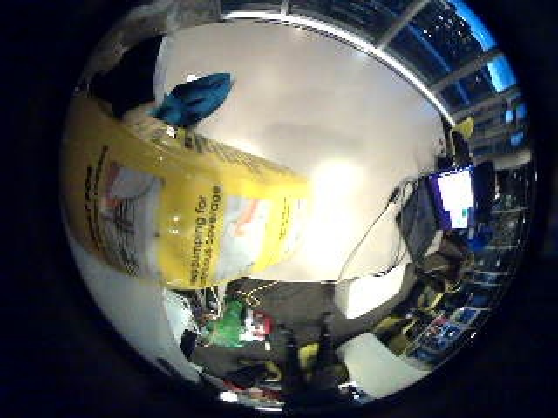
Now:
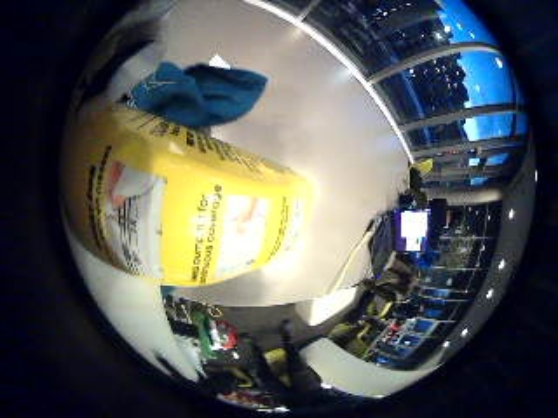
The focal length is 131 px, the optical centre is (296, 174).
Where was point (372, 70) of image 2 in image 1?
[378, 35]
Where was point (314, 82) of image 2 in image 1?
[284, 58]
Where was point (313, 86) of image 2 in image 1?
[282, 61]
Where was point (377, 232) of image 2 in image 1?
[407, 204]
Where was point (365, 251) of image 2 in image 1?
[391, 228]
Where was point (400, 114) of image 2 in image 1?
[425, 73]
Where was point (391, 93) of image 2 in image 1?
[407, 52]
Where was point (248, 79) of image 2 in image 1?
[217, 80]
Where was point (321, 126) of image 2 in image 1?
[296, 92]
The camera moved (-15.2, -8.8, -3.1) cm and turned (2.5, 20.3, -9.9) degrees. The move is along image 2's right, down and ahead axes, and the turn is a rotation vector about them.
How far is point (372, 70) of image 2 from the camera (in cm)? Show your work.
Match in image 1: (378, 35)
Lens distortion: too large to triangulate
Estimated depth: about 144.5 cm
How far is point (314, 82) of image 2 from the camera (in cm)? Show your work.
Match in image 1: (284, 58)
Lens distortion: too large to triangulate
Estimated depth: about 36.6 cm
